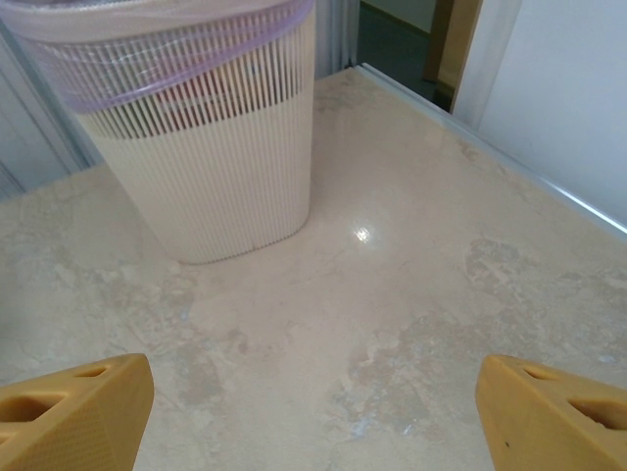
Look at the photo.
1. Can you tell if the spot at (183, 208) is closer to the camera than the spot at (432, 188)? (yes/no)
yes
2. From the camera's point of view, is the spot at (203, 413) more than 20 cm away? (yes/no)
yes
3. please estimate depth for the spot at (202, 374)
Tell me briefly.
Roughly 39.0 cm from the viewpoint.
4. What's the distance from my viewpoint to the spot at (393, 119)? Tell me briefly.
About 66.2 cm from the camera.
